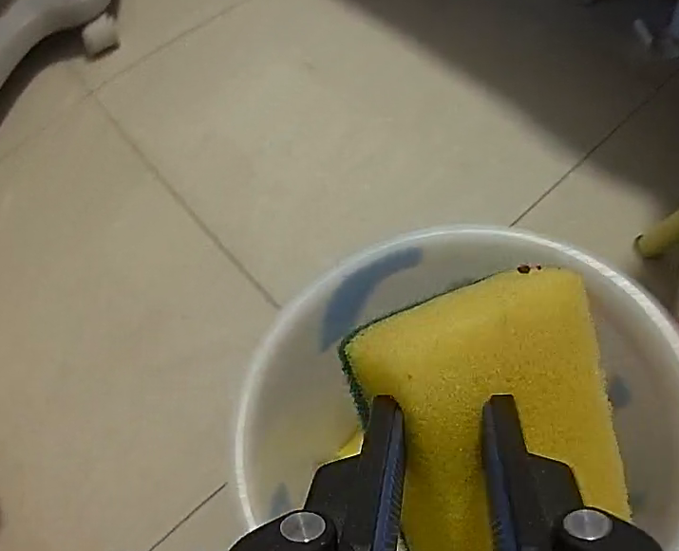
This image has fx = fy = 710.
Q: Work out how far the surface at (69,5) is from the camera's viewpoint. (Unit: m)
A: about 0.770 meters
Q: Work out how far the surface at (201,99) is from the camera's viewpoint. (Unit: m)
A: about 0.741 meters
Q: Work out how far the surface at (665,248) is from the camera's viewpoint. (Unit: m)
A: about 0.543 meters
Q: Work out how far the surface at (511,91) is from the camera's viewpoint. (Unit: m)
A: about 0.702 meters
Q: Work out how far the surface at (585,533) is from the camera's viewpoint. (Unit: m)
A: about 0.064 meters
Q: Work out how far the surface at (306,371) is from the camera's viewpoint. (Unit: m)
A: about 0.254 meters
